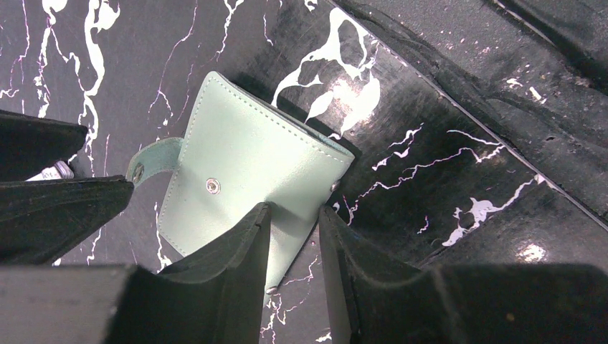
Tell me how far it is between the spot at pixel x=301, y=327 and the spot at pixel x=167, y=52. Give it in cm. Use a full sentence. The real-world distance between the spot at pixel x=301, y=327 and the spot at pixel x=167, y=52 is approximately 17.2 centimetres.
Find the real distance, not the image one, between the spot at pixel x=301, y=142 and the spot at pixel x=99, y=31. Give it in cm. Use a full sentence. Between the spot at pixel x=301, y=142 and the spot at pixel x=99, y=31, the distance is 14.8 centimetres.
what is distance between the spot at pixel x=452, y=137 and the spot at pixel x=54, y=108
Give it in cm. Use a full sentence. A straight line from the spot at pixel x=452, y=137 to the spot at pixel x=54, y=108 would be 26.0 centimetres long.
At what distance from the camera does the spot at pixel x=54, y=108 appear (cm)? Answer in a sentence. The camera's distance to the spot at pixel x=54, y=108 comes out to 22.2 centimetres.
How far is the spot at pixel x=301, y=142 from where the picture was taken (cm)? Use a full sentence. The estimated depth of the spot at pixel x=301, y=142 from the camera is 13.4 centimetres.
